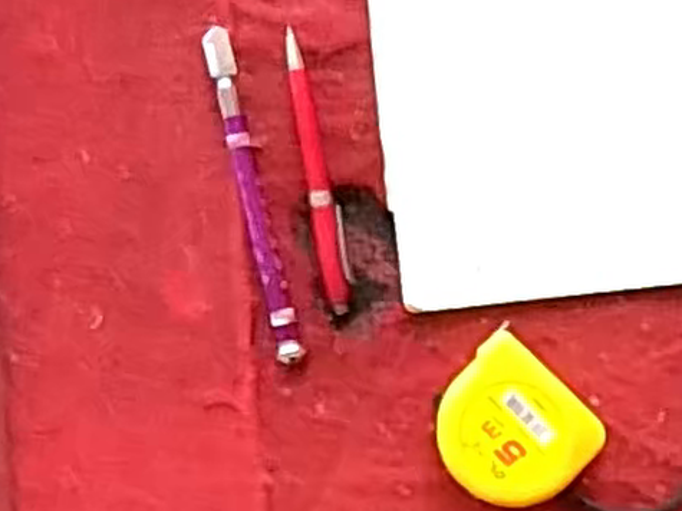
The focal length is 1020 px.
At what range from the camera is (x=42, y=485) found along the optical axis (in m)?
0.513

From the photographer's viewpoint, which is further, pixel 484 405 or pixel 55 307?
pixel 55 307

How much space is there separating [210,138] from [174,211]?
4.1 centimetres

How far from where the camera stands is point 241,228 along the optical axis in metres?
0.508

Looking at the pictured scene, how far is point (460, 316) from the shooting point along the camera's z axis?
0.496m

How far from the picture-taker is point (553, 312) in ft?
1.608

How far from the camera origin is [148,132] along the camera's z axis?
1.698 ft

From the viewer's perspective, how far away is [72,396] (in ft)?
1.688

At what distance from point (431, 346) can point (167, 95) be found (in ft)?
0.601

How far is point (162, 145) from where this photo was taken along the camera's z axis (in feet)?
1.694

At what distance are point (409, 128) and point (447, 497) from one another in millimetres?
180

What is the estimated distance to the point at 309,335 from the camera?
1.645ft

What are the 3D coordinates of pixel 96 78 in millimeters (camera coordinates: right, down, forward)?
(-125, -91, 520)

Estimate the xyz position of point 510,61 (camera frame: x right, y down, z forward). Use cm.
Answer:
(8.2, -9.4, 49.4)

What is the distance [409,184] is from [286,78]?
0.081 metres

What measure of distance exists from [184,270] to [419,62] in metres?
0.156

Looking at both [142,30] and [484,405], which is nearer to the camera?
[484,405]

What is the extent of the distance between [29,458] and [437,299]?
0.220m

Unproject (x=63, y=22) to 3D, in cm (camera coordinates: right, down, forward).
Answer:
(-14.3, -12.0, 52.4)

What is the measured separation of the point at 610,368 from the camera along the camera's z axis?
485 mm
